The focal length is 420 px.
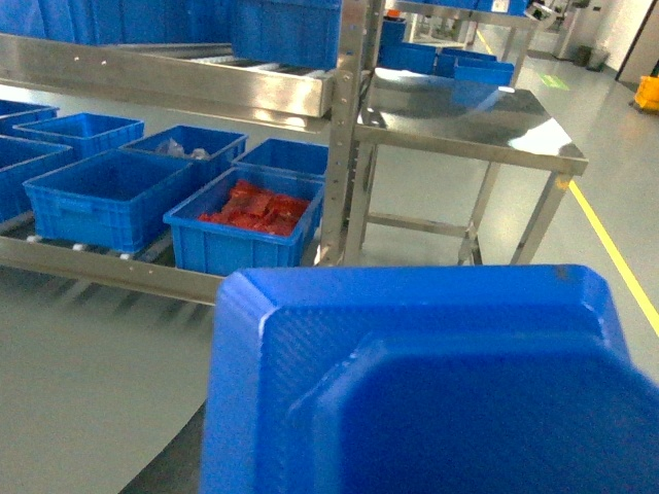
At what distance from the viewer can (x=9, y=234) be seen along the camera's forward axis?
3.965ft

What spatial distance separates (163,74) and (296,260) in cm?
54.4

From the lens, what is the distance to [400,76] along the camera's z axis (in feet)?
4.658

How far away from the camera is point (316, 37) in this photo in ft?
3.860

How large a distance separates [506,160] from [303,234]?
1.774 ft

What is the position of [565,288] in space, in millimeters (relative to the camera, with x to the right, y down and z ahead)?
(43, 6, 79)

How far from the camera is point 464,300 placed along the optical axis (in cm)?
7.4

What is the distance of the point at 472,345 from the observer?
61 millimetres

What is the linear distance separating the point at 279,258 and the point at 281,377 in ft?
3.323

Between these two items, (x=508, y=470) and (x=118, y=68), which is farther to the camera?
(x=118, y=68)

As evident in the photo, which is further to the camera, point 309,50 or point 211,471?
point 309,50

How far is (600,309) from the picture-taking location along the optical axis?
0.247 ft

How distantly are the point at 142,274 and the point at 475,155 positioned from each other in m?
0.927

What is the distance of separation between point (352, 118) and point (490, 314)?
3.036ft

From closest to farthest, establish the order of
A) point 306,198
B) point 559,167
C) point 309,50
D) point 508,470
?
point 508,470
point 559,167
point 309,50
point 306,198

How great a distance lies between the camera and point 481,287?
0.078 metres

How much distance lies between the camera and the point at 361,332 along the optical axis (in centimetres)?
7.1

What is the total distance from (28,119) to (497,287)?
2.236m

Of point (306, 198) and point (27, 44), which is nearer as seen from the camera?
point (27, 44)

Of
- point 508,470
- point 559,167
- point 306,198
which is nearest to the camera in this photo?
point 508,470

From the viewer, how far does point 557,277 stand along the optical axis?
8.2cm

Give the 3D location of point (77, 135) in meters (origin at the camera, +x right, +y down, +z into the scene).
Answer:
(-1.180, -0.554, 1.867)

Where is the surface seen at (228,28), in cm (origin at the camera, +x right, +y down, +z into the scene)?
(-39.5, -81.7, 147.0)
